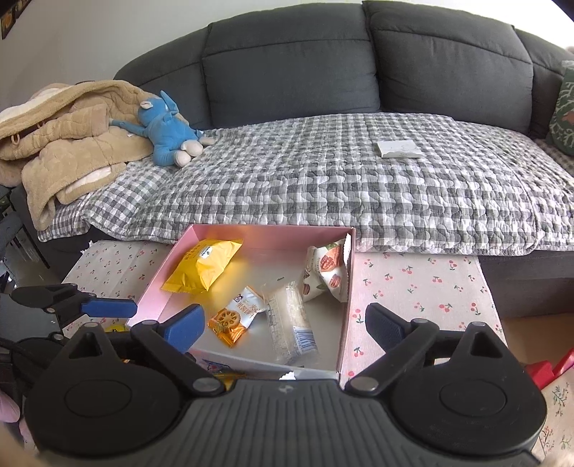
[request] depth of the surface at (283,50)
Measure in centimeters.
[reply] 68.0 centimeters.
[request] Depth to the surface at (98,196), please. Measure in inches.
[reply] 23.5 inches.
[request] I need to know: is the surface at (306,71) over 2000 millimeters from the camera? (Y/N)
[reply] N.
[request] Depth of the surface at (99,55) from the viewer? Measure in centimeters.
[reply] 91.6 centimeters.
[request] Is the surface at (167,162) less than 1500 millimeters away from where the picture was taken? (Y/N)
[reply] Y.
